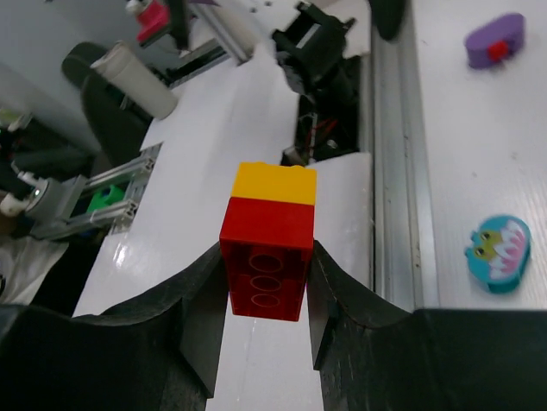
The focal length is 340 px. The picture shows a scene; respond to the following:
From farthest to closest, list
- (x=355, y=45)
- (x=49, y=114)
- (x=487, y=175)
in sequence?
1. (x=49, y=114)
2. (x=355, y=45)
3. (x=487, y=175)

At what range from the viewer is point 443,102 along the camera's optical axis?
1.369ft

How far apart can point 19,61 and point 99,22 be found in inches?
24.16

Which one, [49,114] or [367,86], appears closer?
[367,86]

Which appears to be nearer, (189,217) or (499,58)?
(499,58)

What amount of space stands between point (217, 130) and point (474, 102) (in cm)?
47.0

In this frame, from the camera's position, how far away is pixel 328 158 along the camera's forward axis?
47.7 cm

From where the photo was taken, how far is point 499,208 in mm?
320

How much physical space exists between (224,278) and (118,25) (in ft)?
9.811

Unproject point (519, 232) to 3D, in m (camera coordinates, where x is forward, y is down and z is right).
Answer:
(0.274, 0.023, 0.204)

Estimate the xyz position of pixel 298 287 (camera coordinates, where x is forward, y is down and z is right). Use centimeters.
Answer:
(13.4, 3.2, 1.0)

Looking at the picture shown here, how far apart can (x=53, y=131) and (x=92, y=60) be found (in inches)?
26.18

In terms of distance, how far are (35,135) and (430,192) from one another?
10.060 ft

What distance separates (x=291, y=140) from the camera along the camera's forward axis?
0.552 metres

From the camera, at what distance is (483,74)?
1.323 feet

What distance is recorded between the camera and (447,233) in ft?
1.106

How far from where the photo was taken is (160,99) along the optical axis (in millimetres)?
851

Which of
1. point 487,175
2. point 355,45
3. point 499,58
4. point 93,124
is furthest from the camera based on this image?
point 93,124

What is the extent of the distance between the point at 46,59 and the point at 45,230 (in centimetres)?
214.6

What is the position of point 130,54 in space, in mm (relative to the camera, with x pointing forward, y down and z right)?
(781, -348, -330)

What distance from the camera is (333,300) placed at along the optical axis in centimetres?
8.0

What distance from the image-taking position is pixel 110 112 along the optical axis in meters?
1.840

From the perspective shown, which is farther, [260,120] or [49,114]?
[49,114]
